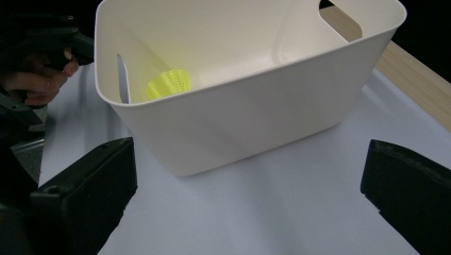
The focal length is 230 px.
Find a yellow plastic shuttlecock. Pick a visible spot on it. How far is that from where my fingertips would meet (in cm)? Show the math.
Where the fingertips would meet: at (243, 140), depth ≈ 11.2 cm
Yellow plastic shuttlecock: at (171, 83), depth ≈ 30.2 cm
Forward = object depth − fingertip depth = 30.2 − 11.2 = 19.0 cm
Right of the fingertips ≈ -7.9 cm
Down from the fingertips ≈ -6.4 cm
Distance = √(forward² + right² + down²) = √(19.0² + (-7.9)² + (-6.4)²) = 21.5 cm
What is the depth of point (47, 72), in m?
0.296
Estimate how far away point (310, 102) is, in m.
0.221
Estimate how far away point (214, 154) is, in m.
0.247
